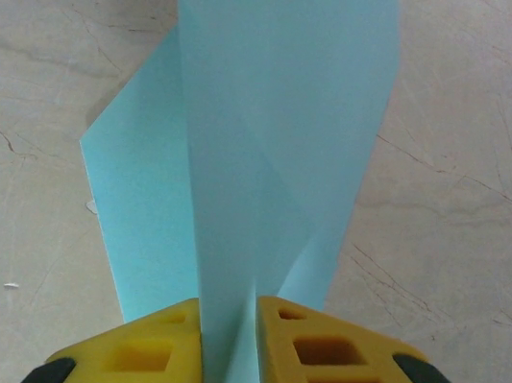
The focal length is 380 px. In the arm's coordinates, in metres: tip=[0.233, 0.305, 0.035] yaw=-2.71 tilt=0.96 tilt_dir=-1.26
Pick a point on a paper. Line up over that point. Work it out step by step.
Paper: pixel (280, 57)
Going straight down, the gripper lands at: (233, 318)
Error right in the image ≈ 0.010 m
Error up in the image ≈ 0.068 m
Image right, in the arm's axes = (cos(yaw), sin(yaw)) = (cos(-2.71), sin(-2.71)) = (-0.908, -0.418)
Image up, in the arm's axes = (-sin(yaw), cos(yaw)) = (0.418, -0.908)
Move = error right · image right + error up · image up = 0.010 · (-0.908, -0.418) + 0.068 · (0.418, -0.908) = (0.019, -0.066) m
Goal = tip + move = (0.233, 0.305) + (0.019, -0.066) = (0.252, 0.239) m
Distance to move = √(0.019² + (-0.066)²) = 0.069 m
Lined up before the move (within 0.02 m)? 0.069 ≥ 0.02, so no
